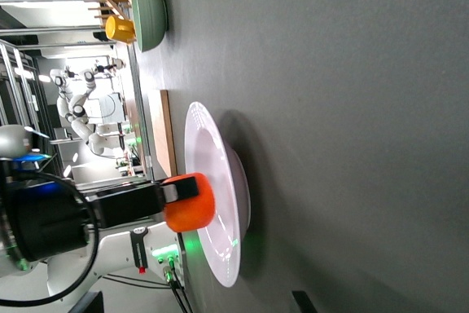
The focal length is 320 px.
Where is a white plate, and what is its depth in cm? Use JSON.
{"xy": [207, 158], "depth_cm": 42.2}
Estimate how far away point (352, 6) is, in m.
0.155
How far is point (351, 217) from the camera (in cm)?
18.3
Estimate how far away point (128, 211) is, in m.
0.310
